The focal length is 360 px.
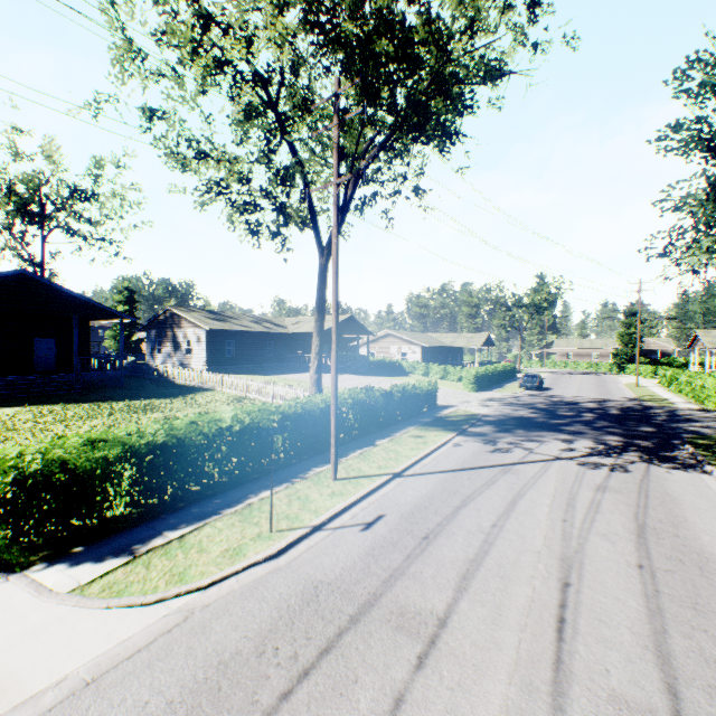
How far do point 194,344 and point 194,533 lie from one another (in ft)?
93.2

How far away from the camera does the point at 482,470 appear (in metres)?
12.2

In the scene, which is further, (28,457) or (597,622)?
(28,457)

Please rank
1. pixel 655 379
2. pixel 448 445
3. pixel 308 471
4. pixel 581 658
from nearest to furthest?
pixel 581 658 → pixel 308 471 → pixel 448 445 → pixel 655 379

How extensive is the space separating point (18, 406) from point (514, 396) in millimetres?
32498

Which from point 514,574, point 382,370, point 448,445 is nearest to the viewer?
point 514,574

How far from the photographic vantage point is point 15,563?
6406 millimetres

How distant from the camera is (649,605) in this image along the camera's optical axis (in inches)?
229

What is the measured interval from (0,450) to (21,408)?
479 inches

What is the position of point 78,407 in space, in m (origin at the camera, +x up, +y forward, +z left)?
(-2.39, 17.22, 13.43)

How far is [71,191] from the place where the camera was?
120ft

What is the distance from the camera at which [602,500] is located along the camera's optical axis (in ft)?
32.3

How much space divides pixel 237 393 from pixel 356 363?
2109 cm

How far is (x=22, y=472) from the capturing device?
6484 mm

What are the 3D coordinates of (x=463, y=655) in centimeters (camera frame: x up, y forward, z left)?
(-401, 484, -143)

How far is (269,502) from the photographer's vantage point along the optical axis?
30.3 ft

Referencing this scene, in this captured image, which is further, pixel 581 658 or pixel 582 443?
pixel 582 443

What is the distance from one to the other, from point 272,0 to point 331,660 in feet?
59.6

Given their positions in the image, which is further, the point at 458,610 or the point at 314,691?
the point at 458,610

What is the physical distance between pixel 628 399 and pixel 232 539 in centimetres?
3387

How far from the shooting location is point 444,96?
15.4 meters

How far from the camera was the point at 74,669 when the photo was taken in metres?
4.53

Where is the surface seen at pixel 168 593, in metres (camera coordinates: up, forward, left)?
(-3.83, 5.83, 3.09)
